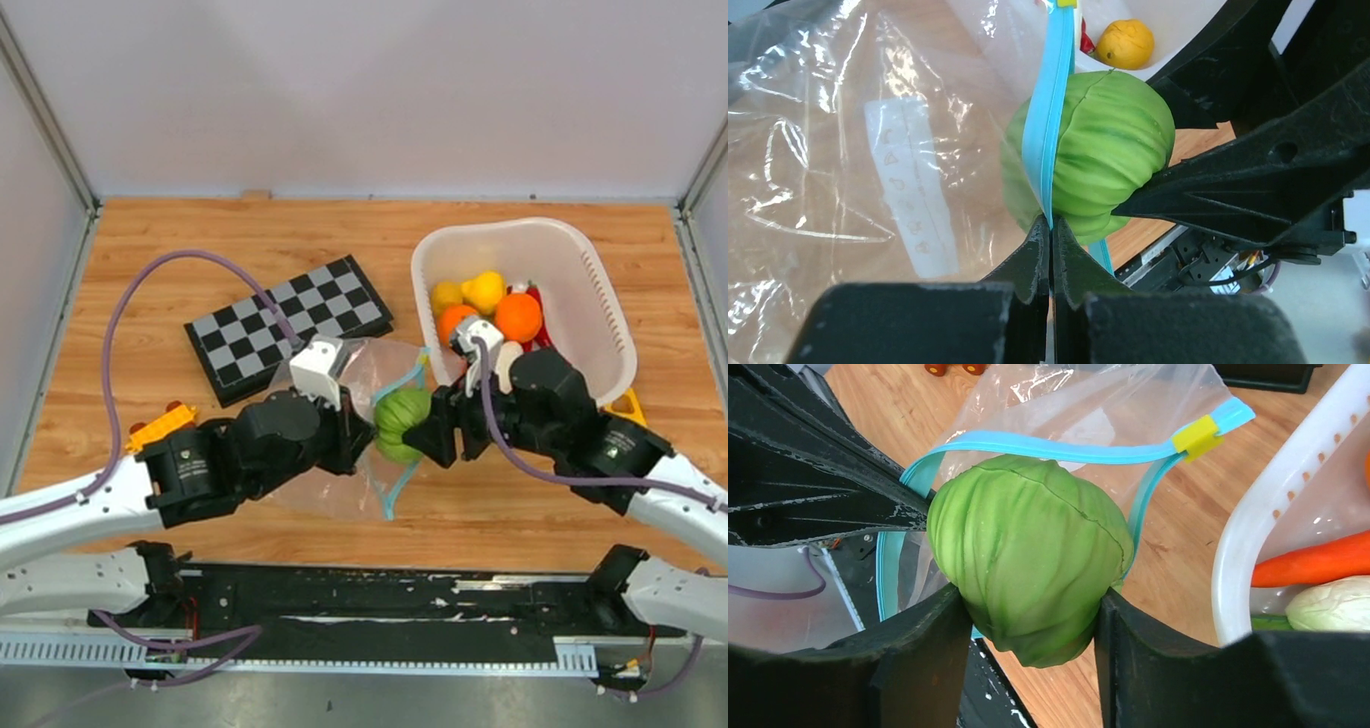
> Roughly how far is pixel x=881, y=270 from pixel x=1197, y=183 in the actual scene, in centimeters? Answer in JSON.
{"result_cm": 27.9}
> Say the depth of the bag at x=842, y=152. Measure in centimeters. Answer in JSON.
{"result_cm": 29.8}
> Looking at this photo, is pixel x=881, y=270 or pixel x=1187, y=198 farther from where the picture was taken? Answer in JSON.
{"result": "pixel x=881, y=270"}
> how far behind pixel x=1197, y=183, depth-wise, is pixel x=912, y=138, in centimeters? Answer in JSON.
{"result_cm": 18.9}
